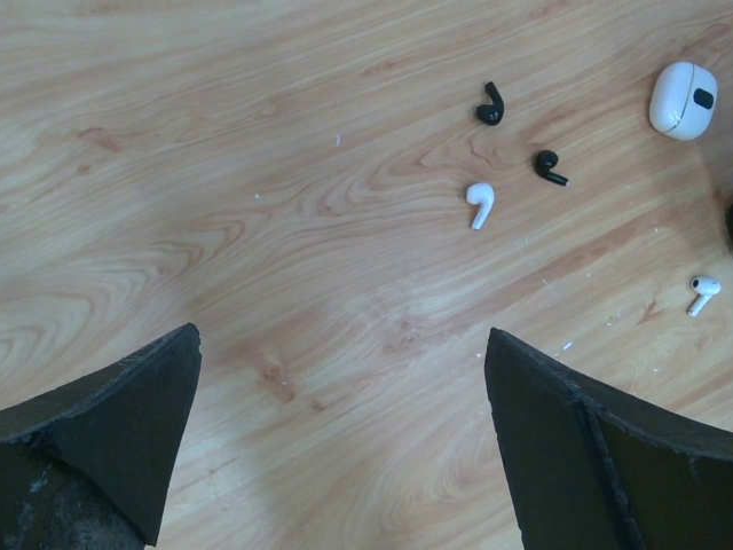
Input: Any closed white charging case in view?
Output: yes
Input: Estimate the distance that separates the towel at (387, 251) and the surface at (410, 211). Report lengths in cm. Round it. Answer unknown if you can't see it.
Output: unknown
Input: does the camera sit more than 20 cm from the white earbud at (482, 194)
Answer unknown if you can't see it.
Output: yes
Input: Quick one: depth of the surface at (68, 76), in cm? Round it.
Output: 29
